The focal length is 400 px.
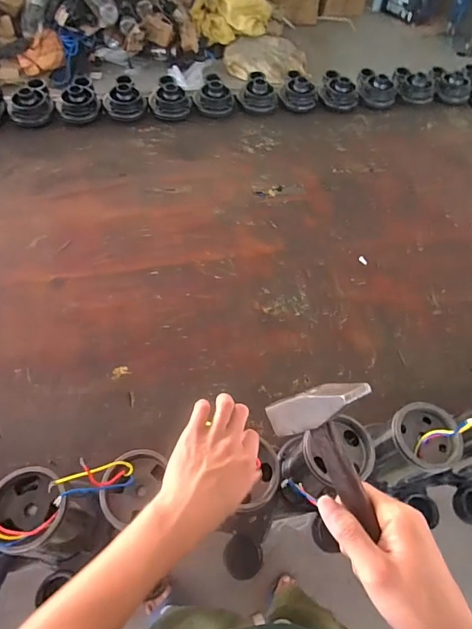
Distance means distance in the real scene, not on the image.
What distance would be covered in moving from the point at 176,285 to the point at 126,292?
0.106m

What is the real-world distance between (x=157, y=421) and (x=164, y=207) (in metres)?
0.525

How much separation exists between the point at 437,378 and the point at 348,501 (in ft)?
1.745

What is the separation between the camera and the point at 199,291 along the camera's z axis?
84.5 cm

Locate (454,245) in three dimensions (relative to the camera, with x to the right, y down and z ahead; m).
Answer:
(0.542, -0.171, 0.983)

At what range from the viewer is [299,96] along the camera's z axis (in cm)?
120.2

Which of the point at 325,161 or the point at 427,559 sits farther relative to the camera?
the point at 325,161

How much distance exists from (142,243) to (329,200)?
48.9 cm

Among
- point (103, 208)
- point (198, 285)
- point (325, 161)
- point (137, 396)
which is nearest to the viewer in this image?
point (137, 396)

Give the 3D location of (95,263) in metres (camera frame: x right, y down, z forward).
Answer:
(-0.308, -0.112, 0.868)

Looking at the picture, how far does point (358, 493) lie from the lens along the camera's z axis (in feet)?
1.089

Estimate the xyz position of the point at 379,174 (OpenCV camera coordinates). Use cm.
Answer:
(39.6, -38.5, 109.1)

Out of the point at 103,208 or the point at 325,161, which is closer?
the point at 103,208

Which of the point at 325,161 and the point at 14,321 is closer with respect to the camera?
the point at 14,321

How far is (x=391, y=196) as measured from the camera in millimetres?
1044

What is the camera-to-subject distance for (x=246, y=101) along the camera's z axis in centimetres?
119.6

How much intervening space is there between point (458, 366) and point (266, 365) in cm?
39.0

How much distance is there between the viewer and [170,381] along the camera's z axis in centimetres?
73.6

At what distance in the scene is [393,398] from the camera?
752 mm

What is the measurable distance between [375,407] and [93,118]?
108.3cm

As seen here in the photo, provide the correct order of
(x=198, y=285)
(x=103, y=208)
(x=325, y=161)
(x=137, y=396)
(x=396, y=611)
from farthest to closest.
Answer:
(x=325, y=161) → (x=103, y=208) → (x=198, y=285) → (x=137, y=396) → (x=396, y=611)

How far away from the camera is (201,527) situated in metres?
0.376

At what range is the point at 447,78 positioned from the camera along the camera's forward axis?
4.189 feet
